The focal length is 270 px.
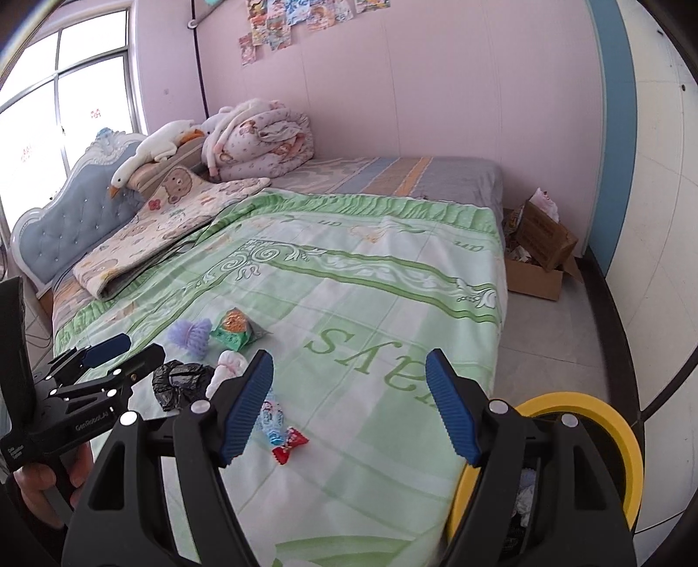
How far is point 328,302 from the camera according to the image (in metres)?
0.428

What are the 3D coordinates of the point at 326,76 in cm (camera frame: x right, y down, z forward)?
(-15.8, -130.5, 131.4)

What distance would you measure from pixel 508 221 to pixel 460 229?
2.704ft

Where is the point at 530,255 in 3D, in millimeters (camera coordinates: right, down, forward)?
(913, -138, 1137)

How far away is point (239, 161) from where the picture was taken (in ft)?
4.360

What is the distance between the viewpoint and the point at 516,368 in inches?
32.79

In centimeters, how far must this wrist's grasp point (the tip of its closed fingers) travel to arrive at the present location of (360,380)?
19.4

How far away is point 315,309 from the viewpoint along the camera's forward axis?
0.419 meters

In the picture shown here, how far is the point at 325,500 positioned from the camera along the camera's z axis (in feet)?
0.621

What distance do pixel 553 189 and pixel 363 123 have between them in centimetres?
118.5

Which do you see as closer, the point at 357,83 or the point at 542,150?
the point at 542,150

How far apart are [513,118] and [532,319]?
3.343 feet

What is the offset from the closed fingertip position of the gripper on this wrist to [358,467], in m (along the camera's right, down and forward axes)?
(0.006, 0.145, 0.089)

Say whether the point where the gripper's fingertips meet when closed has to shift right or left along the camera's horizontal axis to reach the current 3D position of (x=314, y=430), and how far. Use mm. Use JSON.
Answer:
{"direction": "left", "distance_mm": 40}

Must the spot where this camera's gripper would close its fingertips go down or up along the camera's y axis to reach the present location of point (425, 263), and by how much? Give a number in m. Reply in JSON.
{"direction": "up", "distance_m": 0.072}

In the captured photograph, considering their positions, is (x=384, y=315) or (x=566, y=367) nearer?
(x=384, y=315)

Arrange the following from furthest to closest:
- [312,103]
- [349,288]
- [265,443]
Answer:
[312,103], [349,288], [265,443]

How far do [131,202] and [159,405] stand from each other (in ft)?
5.866

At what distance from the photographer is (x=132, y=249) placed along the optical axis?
794 millimetres

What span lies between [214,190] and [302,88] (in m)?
0.938

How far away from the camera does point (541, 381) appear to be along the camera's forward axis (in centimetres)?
75.9

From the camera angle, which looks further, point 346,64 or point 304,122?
point 304,122

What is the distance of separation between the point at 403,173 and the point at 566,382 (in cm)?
111.4

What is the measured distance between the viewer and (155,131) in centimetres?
151.3

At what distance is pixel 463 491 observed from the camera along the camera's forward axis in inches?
7.14

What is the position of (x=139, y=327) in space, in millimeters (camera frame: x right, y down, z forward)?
(-450, 94, 433)

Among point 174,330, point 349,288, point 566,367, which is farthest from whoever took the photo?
point 566,367
